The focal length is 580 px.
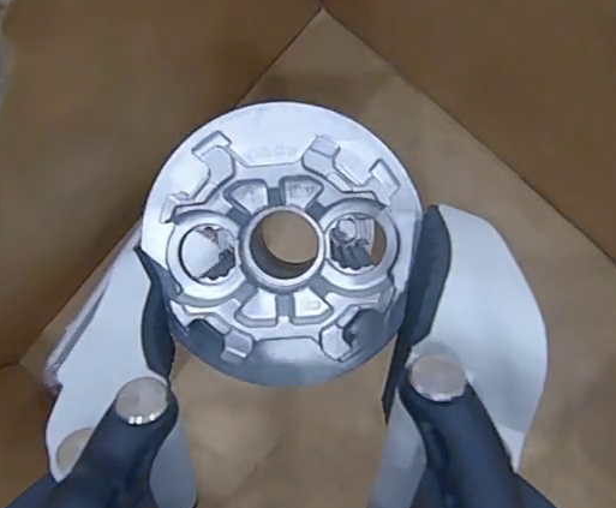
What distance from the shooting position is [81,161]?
0.192 meters

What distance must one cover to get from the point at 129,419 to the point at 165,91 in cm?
14.2

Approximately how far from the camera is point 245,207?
0.118 m

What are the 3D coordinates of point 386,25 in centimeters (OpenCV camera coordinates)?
(2.8, -8.4, 21.1)

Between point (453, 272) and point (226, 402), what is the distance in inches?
7.35

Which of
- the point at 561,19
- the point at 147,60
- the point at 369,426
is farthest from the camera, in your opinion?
the point at 369,426

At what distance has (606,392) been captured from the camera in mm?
241

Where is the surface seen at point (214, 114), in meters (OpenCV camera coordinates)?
(-0.042, -0.058, 0.247)

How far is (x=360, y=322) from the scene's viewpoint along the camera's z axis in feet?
0.390

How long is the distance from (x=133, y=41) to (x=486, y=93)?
0.115 m

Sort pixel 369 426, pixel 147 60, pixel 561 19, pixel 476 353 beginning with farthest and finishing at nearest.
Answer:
pixel 369 426
pixel 147 60
pixel 561 19
pixel 476 353

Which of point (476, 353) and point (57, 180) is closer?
point (476, 353)

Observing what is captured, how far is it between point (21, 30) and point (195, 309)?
0.249 ft

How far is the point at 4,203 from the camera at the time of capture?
175 millimetres

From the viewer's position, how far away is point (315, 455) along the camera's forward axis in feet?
0.845

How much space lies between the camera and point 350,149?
0.118 metres

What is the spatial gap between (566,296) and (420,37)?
0.404 ft

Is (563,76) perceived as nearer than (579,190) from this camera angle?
Yes

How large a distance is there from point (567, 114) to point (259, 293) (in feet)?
0.347

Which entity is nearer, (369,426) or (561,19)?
(561,19)

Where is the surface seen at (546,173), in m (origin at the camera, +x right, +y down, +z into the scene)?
(0.088, -0.028, 0.213)

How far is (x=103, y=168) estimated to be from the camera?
0.207m

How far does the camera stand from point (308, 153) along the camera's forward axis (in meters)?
0.118
